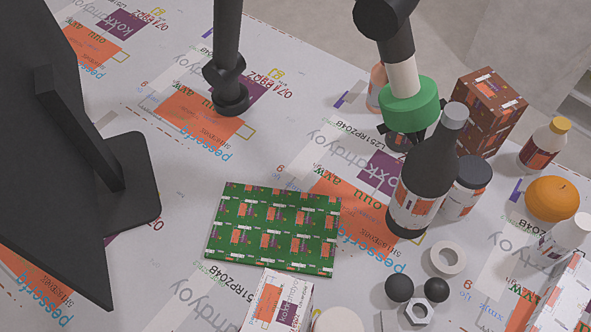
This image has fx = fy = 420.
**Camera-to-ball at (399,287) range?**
65.0 centimeters

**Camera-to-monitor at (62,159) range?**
58.9 centimeters

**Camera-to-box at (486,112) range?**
71.0 centimeters

